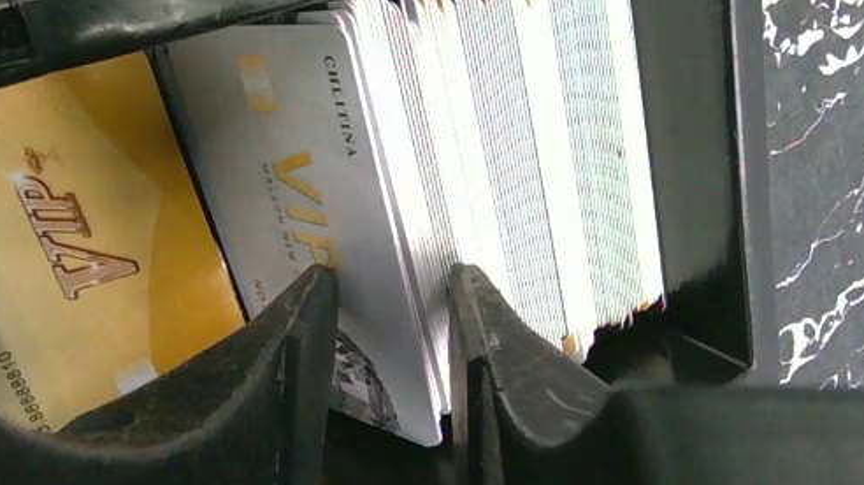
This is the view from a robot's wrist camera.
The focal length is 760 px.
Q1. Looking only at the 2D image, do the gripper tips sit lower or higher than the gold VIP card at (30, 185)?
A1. Lower

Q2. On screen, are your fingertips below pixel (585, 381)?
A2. No

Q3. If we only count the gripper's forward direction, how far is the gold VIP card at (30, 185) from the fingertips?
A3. ~0.9 cm

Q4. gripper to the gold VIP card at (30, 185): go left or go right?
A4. Left

